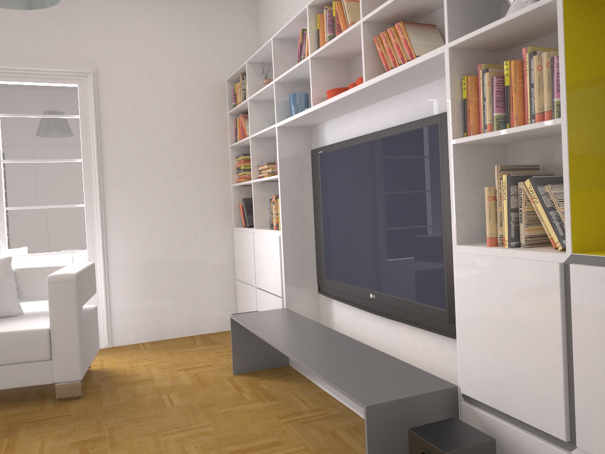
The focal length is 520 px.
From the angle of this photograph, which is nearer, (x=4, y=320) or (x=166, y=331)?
(x=4, y=320)

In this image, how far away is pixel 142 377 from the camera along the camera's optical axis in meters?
3.85

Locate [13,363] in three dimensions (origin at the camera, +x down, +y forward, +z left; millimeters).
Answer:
(939, 3341, 1845)

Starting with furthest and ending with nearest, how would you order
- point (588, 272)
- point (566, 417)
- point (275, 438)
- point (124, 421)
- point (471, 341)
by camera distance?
point (124, 421), point (275, 438), point (471, 341), point (566, 417), point (588, 272)

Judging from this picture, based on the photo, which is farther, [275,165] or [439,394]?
[275,165]

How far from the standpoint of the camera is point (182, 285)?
502 cm

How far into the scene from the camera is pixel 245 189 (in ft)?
17.2

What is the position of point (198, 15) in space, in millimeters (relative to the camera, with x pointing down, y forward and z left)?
(-1944, 5071, 1004)

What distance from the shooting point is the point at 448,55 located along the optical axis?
2.11 metres

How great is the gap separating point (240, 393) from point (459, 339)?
1795 mm

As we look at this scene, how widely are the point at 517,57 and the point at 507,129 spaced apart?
0.49 meters

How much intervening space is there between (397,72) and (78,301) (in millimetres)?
2484

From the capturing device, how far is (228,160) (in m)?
5.19

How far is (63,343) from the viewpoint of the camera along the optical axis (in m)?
3.41

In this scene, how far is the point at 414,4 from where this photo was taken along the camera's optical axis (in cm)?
251

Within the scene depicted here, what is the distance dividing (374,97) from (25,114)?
3.21m

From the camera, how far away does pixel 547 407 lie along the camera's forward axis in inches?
67.6

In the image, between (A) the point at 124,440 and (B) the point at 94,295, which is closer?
(A) the point at 124,440

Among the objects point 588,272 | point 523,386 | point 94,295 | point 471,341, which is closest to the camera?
point 588,272

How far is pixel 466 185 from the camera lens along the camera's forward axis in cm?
214

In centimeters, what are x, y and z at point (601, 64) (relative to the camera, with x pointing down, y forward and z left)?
(-49, 168, -96)

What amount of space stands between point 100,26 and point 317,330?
3.42m

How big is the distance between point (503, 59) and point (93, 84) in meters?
3.69
